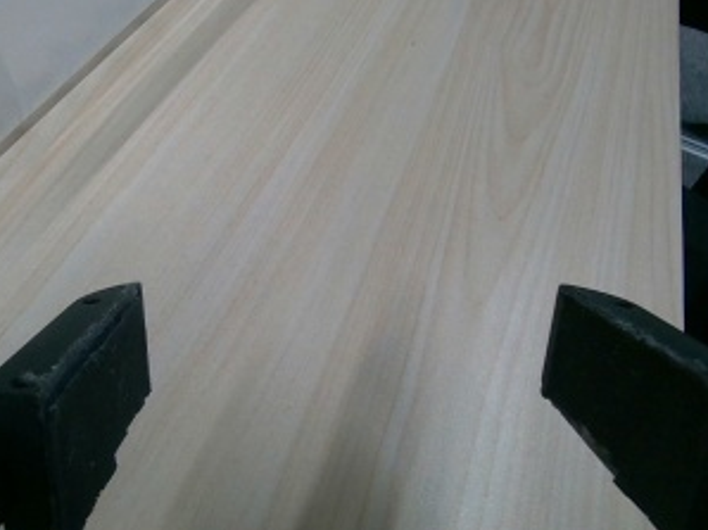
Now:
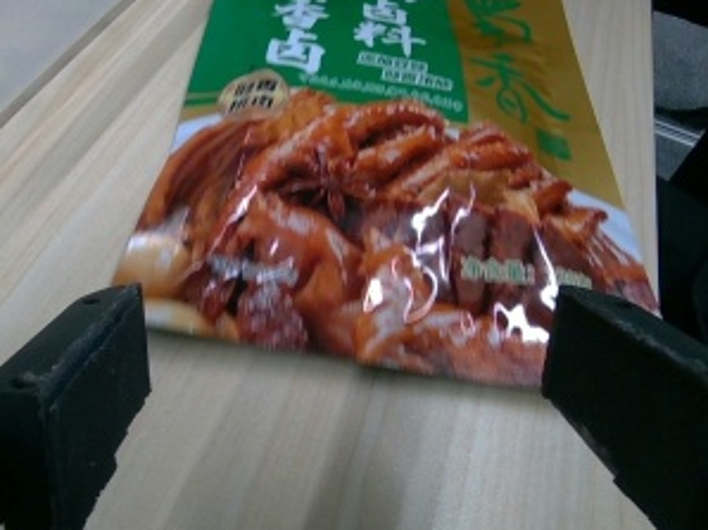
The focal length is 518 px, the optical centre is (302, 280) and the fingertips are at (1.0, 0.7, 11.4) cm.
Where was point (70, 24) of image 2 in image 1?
[110, 17]
